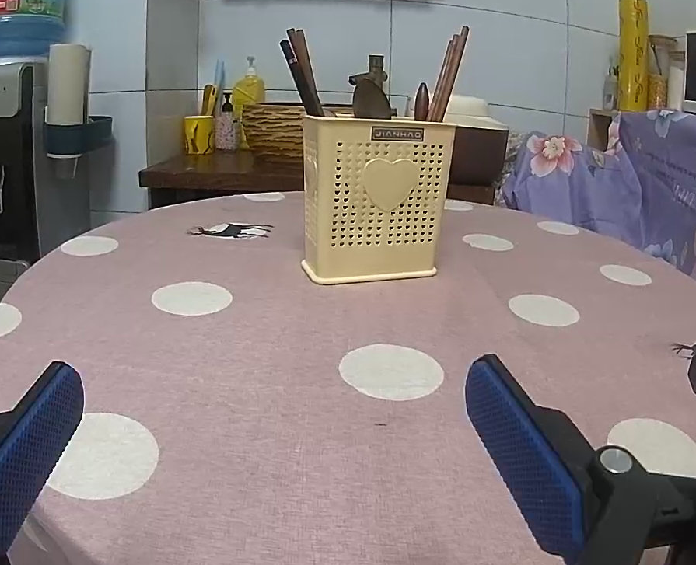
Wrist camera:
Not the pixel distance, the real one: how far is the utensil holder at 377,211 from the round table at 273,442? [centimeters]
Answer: 25.6
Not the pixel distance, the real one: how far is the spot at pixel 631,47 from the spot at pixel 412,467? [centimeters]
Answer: 140.1
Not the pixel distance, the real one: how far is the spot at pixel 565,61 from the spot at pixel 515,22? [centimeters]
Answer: 20.9
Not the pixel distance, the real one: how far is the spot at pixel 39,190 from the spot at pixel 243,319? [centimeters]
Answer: 72.7
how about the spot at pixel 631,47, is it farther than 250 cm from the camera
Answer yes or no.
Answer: no
